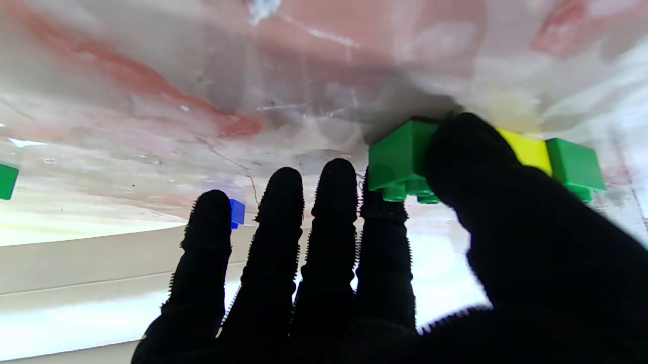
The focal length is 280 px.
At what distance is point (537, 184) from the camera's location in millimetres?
60

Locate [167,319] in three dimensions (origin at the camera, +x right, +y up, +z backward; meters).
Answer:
(-0.053, -0.050, -0.099)

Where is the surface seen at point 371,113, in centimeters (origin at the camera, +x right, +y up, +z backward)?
(2.0, 2.3, -9.6)

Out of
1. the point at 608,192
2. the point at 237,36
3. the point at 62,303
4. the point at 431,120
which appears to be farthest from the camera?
the point at 62,303

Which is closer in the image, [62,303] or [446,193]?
[446,193]

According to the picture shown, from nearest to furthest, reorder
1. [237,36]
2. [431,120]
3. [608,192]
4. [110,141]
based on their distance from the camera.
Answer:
[237,36]
[431,120]
[110,141]
[608,192]

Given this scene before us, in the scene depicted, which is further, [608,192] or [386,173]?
[608,192]

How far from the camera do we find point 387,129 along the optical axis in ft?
0.345

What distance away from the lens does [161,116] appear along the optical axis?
0.330 feet

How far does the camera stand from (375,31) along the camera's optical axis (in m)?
0.062

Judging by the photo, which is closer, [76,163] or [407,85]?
[407,85]

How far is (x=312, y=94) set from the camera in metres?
0.086

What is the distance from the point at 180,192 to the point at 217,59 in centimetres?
17.1

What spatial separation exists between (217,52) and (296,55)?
0.020 m

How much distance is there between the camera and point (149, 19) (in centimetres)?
6.0

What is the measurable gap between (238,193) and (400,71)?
0.169 m

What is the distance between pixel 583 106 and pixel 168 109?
0.140 m

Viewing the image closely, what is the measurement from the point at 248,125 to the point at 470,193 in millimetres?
78

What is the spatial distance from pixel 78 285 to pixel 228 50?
42.8 cm

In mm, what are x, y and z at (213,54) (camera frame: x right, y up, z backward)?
(-26, 32, -70)

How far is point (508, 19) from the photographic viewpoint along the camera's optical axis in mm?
59

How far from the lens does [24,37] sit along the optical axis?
6.5cm

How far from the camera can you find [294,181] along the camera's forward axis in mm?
122
